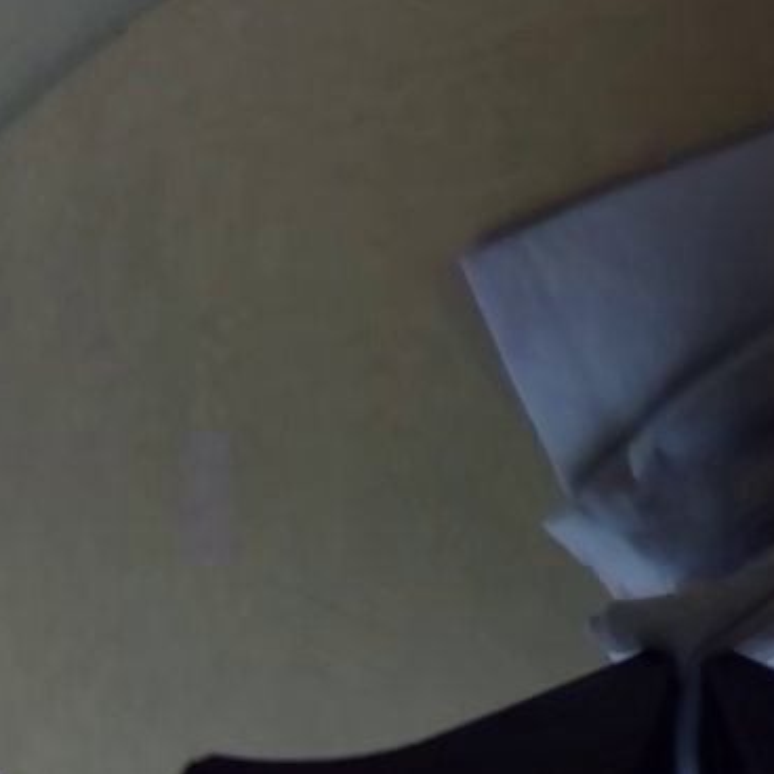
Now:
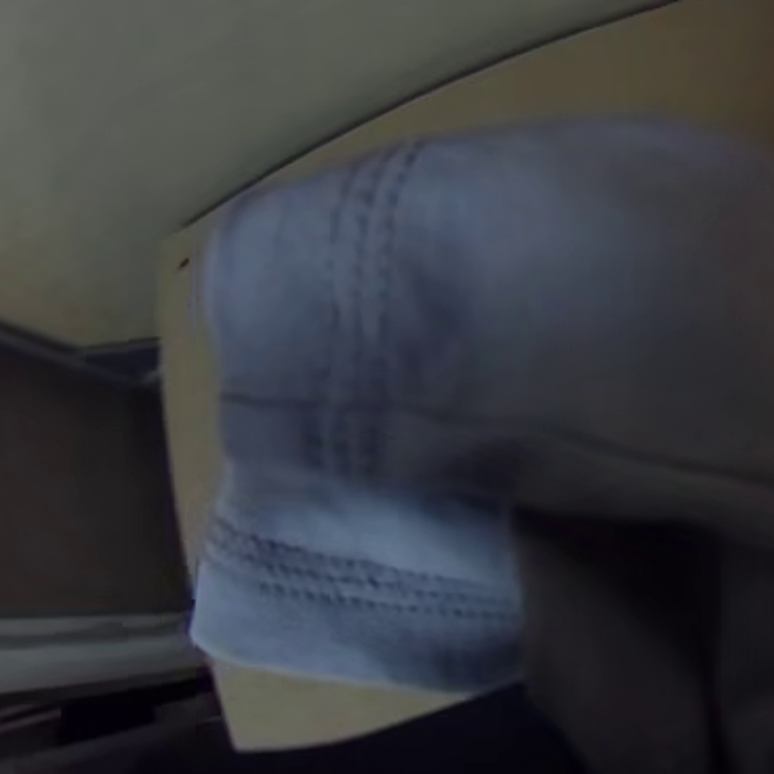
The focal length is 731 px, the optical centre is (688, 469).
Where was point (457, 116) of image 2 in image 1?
[205, 2]
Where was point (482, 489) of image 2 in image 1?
moved
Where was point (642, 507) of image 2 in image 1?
moved
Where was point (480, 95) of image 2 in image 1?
out of view
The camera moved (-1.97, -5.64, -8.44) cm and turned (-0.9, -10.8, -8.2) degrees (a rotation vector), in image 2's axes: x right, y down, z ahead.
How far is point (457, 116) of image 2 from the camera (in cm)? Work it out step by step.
Match in image 1: (205, 2)
Lens distortion: too large to triangulate
Depth by eye ≈ 33.8 cm
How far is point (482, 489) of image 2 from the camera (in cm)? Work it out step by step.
Match in image 1: it moved, so can't triangulate
Depth by eye ≈ 9.2 cm
